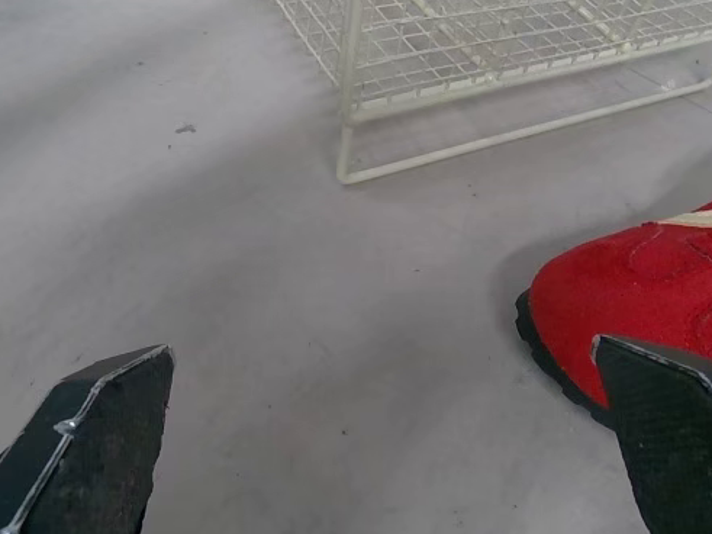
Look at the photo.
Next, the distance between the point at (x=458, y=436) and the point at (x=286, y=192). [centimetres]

10.6 cm

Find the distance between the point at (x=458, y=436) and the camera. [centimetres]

15.9 cm

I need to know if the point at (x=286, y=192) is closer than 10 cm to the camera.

no

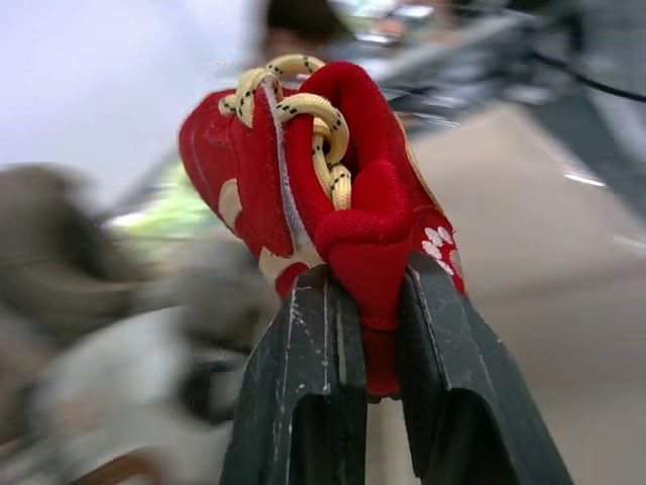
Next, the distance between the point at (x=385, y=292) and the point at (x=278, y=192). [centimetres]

3.5 cm

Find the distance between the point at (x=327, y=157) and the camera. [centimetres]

9.1 cm

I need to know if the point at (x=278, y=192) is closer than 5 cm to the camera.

no

